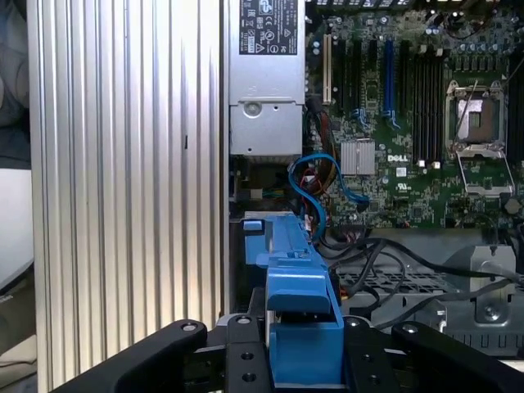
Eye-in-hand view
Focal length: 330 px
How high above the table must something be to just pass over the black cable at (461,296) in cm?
13cm
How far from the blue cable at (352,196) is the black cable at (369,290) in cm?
12cm
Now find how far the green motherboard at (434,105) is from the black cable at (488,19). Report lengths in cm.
13cm
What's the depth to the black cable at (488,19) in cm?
42cm
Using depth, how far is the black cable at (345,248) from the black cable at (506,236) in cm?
21cm
